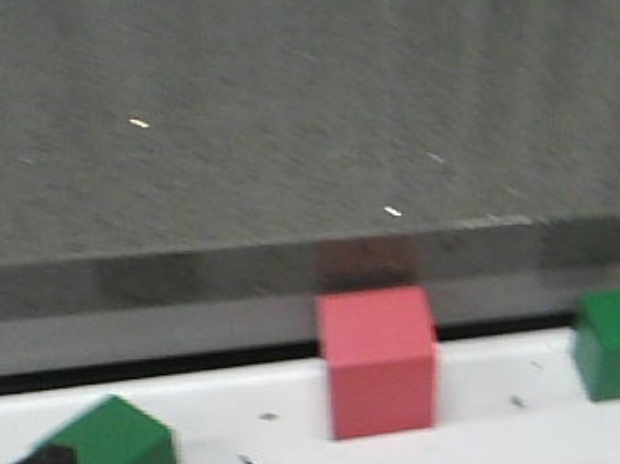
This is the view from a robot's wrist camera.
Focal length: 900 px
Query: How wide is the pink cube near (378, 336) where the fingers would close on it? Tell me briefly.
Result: Side to side, the width of the pink cube near (378, 336) is about 58mm.
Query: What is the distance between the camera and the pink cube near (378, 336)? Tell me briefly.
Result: The distance from the camera to the pink cube near (378, 336) is 490mm.
